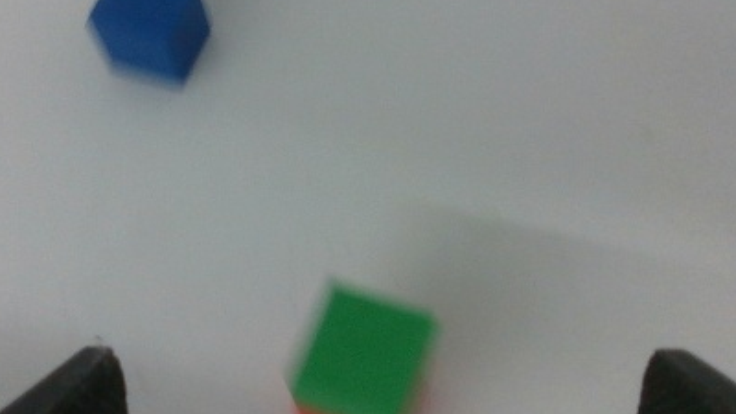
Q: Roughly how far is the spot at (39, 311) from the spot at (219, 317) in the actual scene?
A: 10.0 cm
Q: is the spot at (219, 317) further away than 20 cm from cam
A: yes
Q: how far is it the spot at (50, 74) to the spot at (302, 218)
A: 18.7 cm
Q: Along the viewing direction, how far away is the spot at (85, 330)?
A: 45.1 cm
